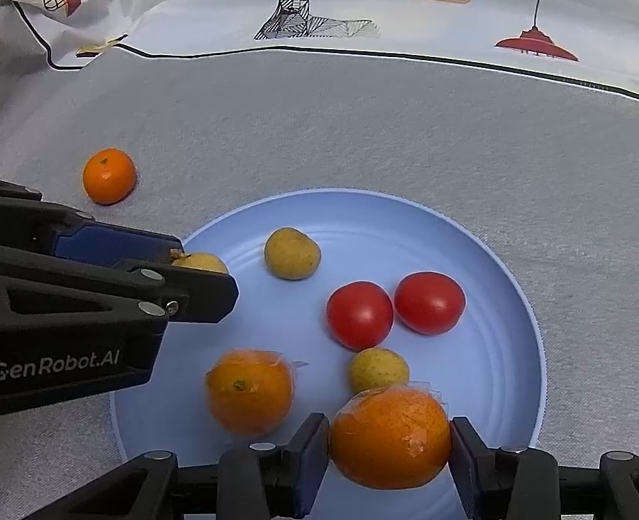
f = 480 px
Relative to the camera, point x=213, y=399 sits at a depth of 19.1 centimeters.
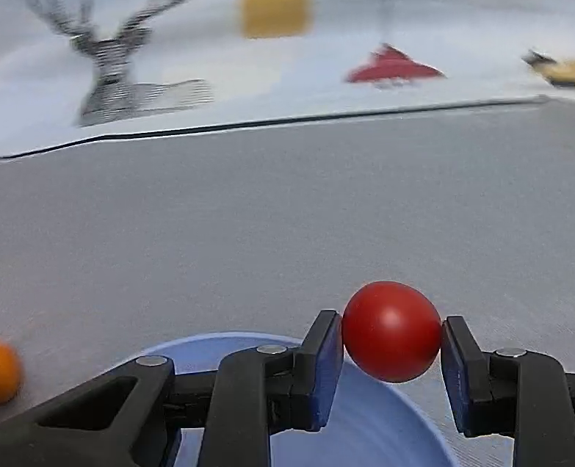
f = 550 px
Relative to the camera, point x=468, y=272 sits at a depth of 30.3 centimeters.
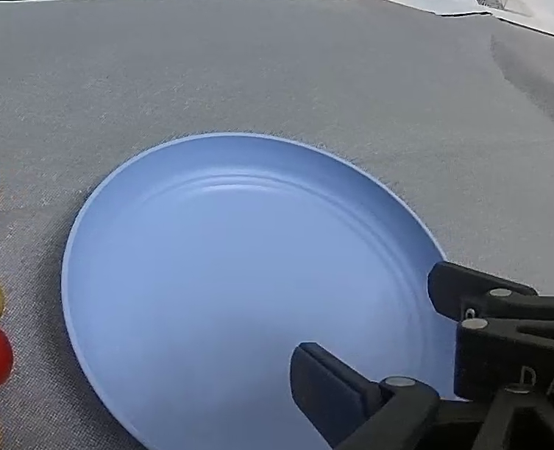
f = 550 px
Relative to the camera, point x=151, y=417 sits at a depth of 21.2 centimeters.
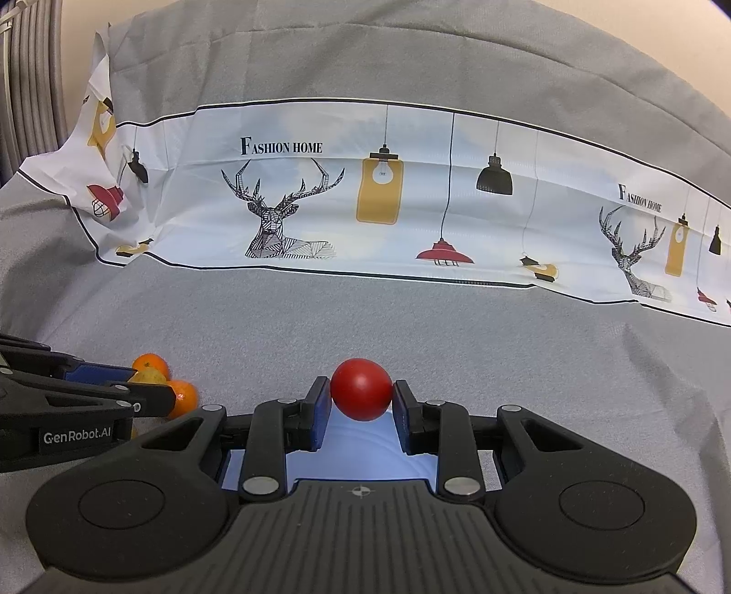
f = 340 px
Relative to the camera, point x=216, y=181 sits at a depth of 49.3 centimeters.
